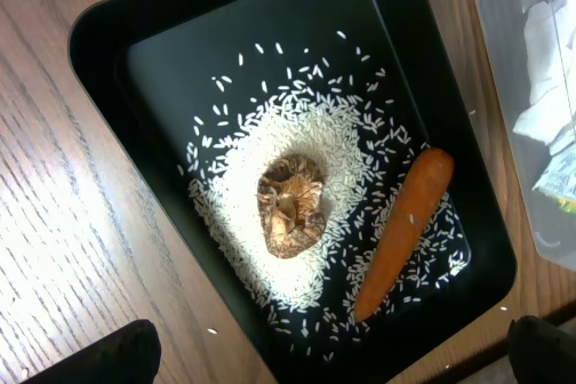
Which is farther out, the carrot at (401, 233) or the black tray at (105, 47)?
The carrot.
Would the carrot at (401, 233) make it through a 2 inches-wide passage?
Yes.
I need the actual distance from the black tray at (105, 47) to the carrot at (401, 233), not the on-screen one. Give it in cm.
20.5 centimetres.
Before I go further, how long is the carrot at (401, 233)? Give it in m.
0.136 metres.
